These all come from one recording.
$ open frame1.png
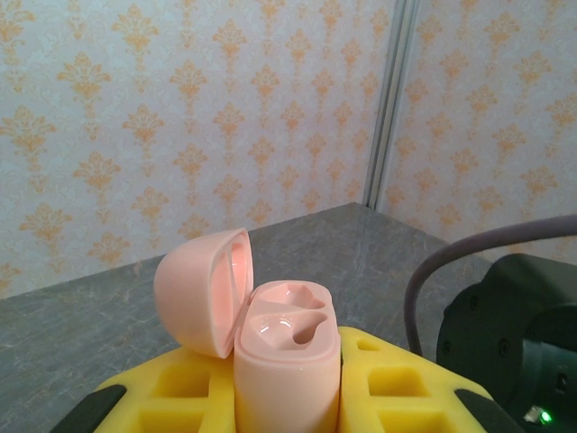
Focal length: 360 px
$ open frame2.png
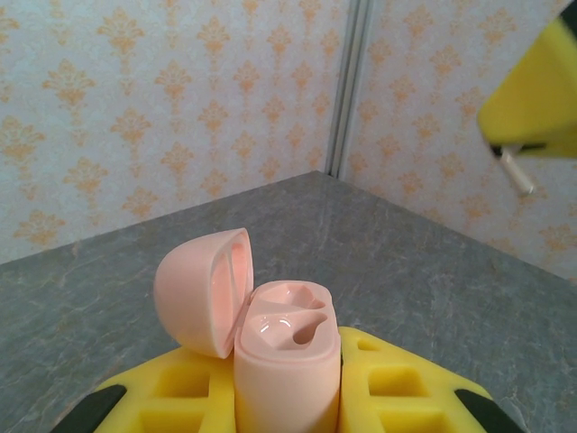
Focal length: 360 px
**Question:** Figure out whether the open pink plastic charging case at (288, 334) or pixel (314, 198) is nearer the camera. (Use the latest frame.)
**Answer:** The open pink plastic charging case at (288, 334)

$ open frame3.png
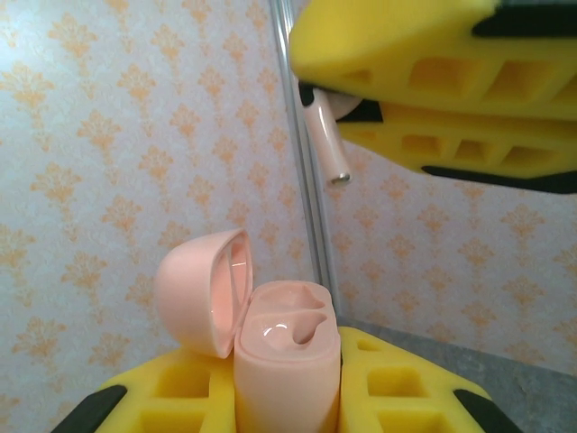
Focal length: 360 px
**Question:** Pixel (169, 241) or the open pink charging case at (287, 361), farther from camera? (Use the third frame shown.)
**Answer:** Pixel (169, 241)

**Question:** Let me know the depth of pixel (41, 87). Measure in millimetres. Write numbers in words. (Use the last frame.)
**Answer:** Four hundred forty-three millimetres

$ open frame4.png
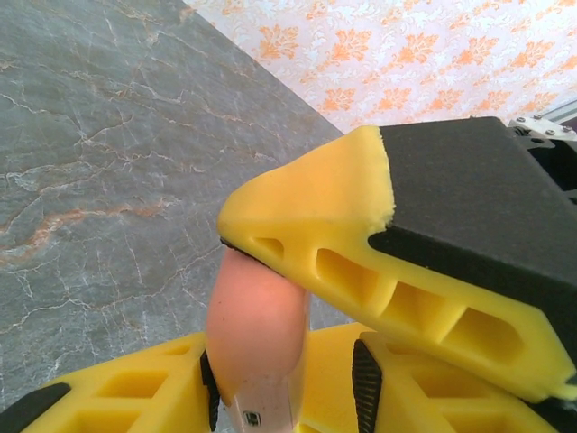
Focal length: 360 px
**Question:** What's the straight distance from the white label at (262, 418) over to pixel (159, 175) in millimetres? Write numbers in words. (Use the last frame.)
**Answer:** Two hundred two millimetres

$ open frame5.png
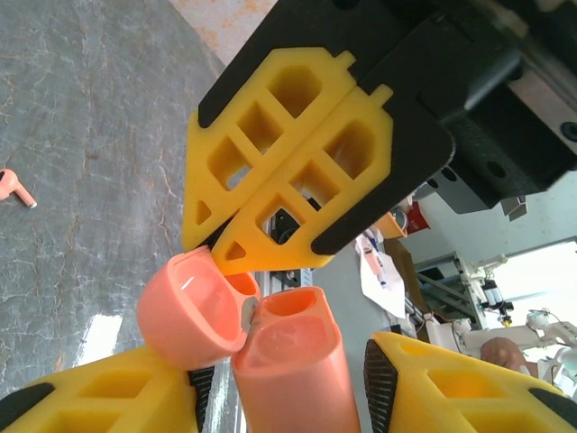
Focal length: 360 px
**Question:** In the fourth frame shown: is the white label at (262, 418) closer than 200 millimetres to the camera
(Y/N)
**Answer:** Y

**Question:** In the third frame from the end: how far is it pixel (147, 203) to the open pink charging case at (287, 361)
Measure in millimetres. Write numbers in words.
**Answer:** Five hundred forty millimetres

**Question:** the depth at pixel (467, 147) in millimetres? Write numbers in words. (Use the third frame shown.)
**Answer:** Eighty-five millimetres

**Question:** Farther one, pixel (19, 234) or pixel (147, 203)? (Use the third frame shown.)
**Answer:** Pixel (147, 203)

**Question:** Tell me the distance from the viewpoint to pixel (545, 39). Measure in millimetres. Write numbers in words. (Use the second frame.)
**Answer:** One hundred thirteen millimetres

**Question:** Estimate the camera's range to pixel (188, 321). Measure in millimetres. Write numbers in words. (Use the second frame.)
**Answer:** Sixty-two millimetres

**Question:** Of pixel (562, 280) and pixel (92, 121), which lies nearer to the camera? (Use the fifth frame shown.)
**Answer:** Pixel (92, 121)

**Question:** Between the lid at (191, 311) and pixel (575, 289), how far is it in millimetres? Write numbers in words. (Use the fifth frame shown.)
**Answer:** Four thousand two hundred thirty-four millimetres

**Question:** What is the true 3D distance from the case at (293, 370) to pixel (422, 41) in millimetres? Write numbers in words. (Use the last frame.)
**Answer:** Sixty-seven millimetres

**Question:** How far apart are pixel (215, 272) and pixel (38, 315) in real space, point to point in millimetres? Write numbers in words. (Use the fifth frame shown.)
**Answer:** Two hundred thirty millimetres

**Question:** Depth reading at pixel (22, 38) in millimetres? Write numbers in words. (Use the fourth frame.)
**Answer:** Two hundred four millimetres

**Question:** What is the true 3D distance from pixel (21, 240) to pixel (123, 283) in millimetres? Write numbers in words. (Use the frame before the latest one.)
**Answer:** Fifty-four millimetres

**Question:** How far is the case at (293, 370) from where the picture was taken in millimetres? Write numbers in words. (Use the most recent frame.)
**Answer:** Fifty-nine millimetres

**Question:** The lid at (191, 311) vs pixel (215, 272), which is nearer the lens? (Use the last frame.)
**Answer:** The lid at (191, 311)

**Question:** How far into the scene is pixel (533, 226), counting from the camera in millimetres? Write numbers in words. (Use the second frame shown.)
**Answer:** Six hundred twenty-eight millimetres

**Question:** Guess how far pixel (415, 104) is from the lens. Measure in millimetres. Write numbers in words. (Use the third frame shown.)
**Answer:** Seventy-one millimetres

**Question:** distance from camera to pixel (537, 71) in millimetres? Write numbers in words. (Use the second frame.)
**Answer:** One hundred seventeen millimetres

